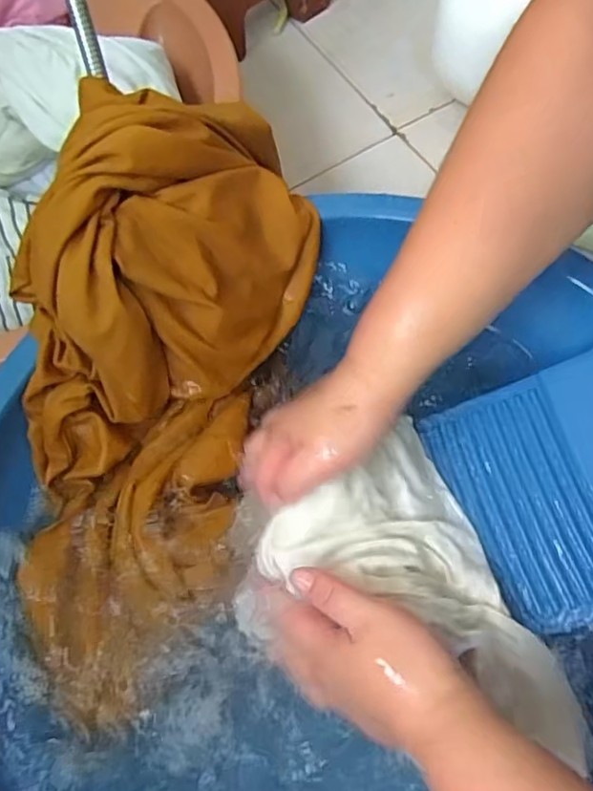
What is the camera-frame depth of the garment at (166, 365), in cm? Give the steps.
Opposite edges: (245, 103), (70, 713)
Actual size across the view: about 42.1 cm
Size in pixels = sqrt((245 - 70)^2 + (713 - 103)^2) = 635 px
Focal length: about 580 px
Depth = focal length * actual size / size in pixels = 580 * 42.1 / 635 = 38.5 cm
